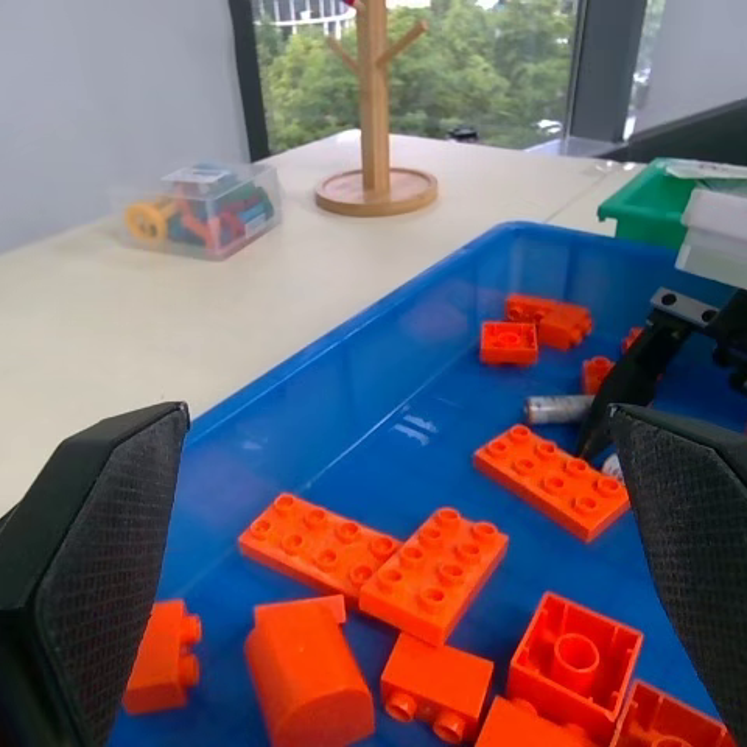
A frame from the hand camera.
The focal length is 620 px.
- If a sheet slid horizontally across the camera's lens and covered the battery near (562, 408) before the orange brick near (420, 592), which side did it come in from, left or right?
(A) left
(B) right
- (B) right
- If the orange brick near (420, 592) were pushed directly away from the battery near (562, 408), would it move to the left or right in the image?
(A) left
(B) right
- (A) left
